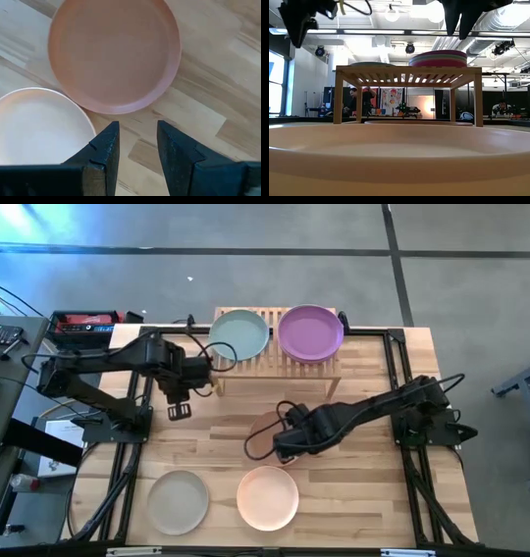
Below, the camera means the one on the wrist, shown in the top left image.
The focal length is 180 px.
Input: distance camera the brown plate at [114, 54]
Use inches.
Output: 10.5 inches.
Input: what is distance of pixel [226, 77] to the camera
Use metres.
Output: 0.270 metres.
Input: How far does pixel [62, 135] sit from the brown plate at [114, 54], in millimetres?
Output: 155 millimetres.
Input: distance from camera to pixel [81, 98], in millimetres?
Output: 272 millimetres.
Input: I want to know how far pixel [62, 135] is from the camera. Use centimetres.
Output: 28.3 centimetres.
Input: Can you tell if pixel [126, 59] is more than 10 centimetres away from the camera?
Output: Yes.
